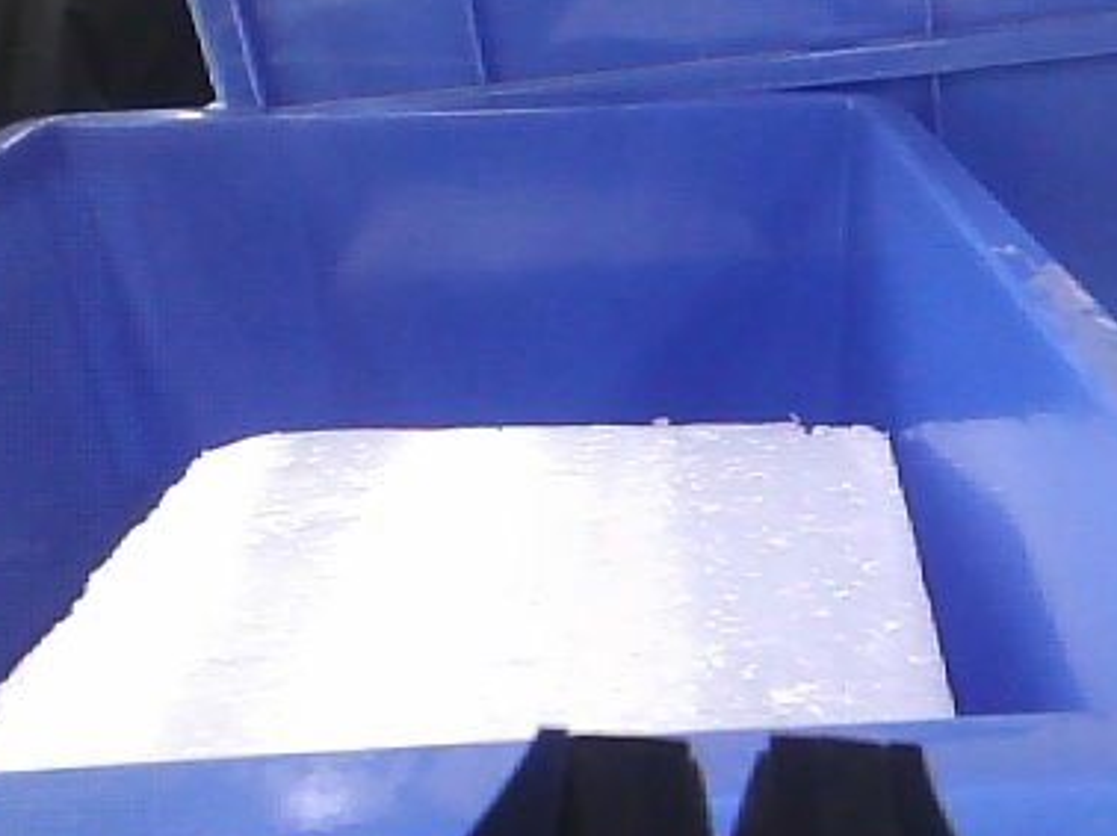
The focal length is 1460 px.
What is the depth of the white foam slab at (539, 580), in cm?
42.8
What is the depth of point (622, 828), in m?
0.105
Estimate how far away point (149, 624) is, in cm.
41.5
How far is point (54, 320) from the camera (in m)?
0.546
